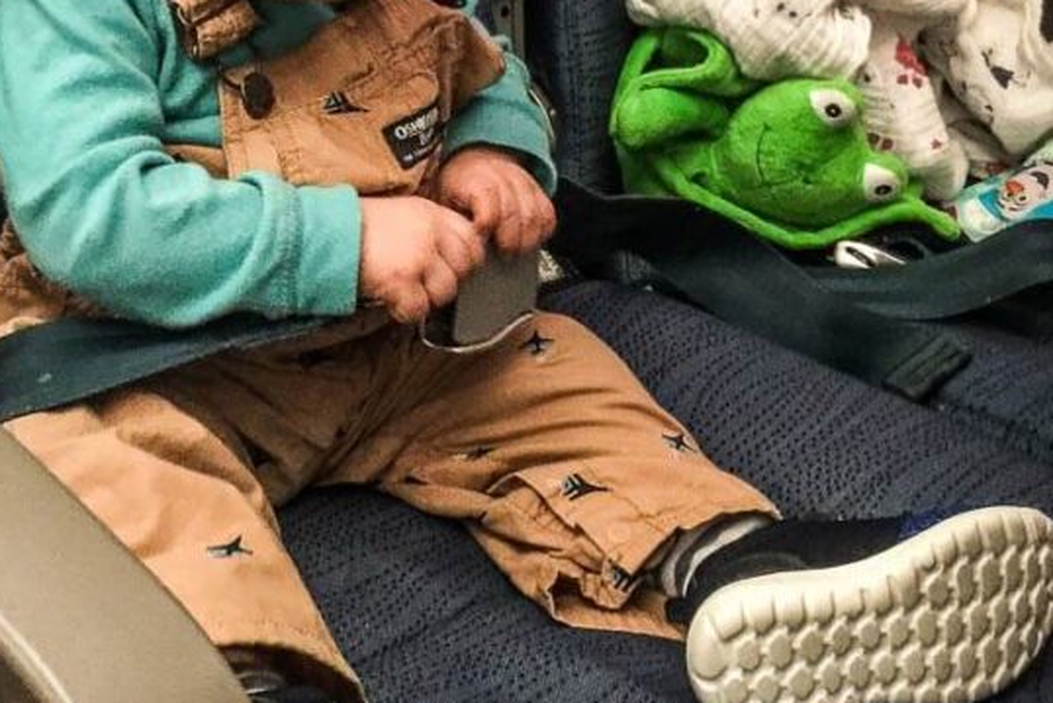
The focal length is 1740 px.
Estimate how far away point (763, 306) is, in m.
1.254
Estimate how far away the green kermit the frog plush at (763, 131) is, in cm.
134.6
